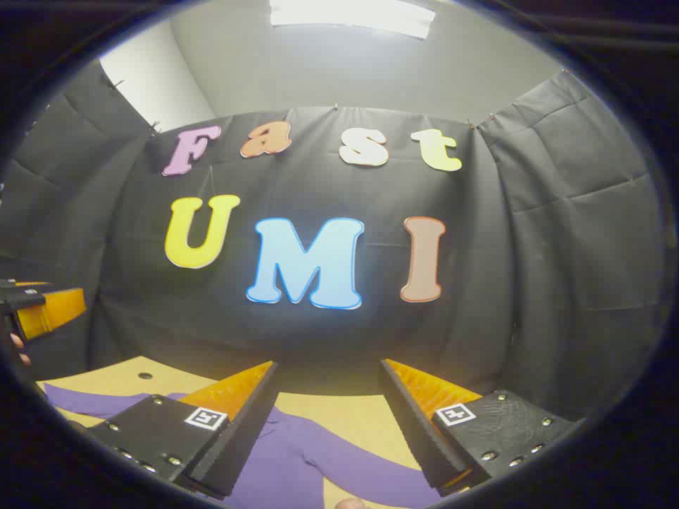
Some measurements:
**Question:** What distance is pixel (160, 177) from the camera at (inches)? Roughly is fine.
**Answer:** 30 in

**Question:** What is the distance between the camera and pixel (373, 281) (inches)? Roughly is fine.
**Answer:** 27 in

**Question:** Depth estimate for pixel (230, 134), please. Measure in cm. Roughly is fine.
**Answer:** 85 cm

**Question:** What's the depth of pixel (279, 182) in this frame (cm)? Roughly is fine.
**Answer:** 76 cm

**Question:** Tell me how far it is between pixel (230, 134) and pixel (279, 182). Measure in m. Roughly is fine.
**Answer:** 0.47 m

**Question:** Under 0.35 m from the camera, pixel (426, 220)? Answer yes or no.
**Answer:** no

